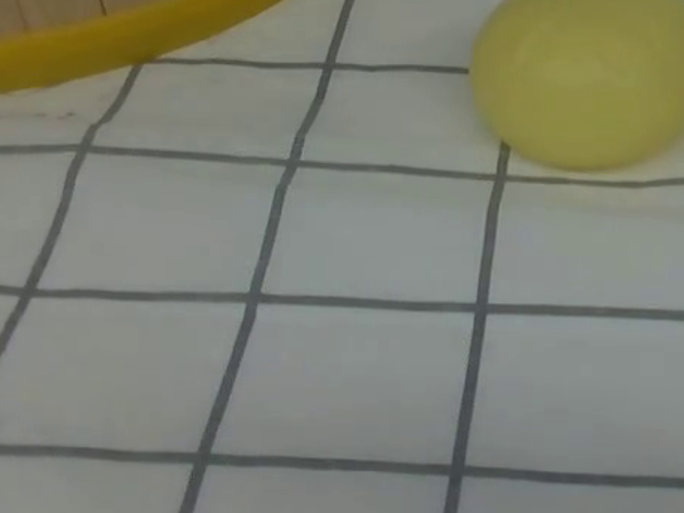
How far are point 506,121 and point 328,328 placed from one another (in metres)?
0.062

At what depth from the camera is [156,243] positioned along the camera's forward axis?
1.028ft

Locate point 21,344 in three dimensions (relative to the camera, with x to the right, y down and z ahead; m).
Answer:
(-0.065, 0.018, 0.299)

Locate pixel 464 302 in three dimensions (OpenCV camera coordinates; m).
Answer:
(0.026, 0.010, 0.287)

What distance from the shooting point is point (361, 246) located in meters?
0.304

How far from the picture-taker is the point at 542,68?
0.962 feet

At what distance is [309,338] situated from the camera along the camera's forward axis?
11.33 inches

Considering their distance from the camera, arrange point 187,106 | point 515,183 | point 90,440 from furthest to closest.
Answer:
1. point 187,106
2. point 515,183
3. point 90,440

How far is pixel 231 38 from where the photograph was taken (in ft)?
1.191

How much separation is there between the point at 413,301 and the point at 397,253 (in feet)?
0.047

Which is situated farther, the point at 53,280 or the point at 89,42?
the point at 89,42

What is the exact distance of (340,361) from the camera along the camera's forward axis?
0.283 meters

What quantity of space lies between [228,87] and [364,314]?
0.087m

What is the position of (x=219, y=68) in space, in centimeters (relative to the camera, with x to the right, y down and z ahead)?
(-3.1, -4.8, 35.4)

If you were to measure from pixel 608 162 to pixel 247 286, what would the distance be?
0.084 m

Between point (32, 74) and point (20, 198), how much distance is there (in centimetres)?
3.9

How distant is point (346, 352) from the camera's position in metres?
0.283

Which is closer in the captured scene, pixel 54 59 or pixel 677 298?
pixel 677 298

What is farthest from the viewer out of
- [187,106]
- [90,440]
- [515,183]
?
[187,106]

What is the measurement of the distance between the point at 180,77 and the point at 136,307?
7.7cm

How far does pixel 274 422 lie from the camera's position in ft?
0.900

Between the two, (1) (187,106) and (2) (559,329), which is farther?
(1) (187,106)

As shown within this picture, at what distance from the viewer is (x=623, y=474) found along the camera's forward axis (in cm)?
25.3
